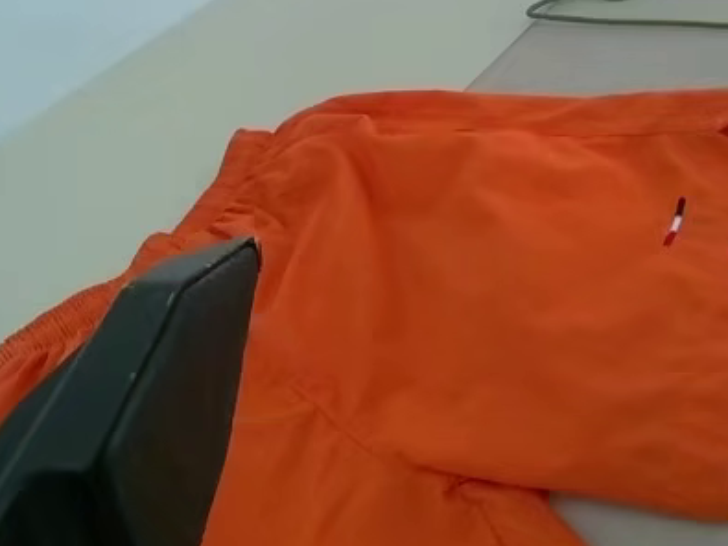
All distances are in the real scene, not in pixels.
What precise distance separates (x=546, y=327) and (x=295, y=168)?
0.192 metres

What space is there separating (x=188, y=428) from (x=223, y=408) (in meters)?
0.013

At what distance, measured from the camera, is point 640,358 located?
276mm

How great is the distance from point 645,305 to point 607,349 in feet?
0.085

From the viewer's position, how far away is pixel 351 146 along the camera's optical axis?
43.4cm

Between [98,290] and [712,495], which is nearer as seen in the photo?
[712,495]

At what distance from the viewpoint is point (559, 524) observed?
0.253 meters

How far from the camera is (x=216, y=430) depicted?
8.7 centimetres

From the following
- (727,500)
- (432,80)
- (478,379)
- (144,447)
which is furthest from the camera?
(432,80)

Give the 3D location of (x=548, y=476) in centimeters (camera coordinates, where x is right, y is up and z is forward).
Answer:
(6.7, -7.5, 26.4)

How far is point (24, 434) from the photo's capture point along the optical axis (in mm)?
66

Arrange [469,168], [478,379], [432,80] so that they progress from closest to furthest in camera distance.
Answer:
1. [478,379]
2. [469,168]
3. [432,80]

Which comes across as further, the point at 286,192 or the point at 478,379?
the point at 286,192

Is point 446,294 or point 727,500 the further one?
point 446,294

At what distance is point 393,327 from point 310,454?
69mm

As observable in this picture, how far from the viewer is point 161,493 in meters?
0.071

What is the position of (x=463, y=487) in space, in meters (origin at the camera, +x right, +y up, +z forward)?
(0.038, -0.082, 0.278)

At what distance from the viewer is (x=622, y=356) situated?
11.04 inches

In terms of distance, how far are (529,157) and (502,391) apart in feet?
0.479

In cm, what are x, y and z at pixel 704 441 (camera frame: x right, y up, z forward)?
(11.7, -5.8, 24.2)

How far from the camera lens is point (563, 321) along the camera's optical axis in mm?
305

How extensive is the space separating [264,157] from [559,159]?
7.60 inches

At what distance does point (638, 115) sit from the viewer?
1.278 ft
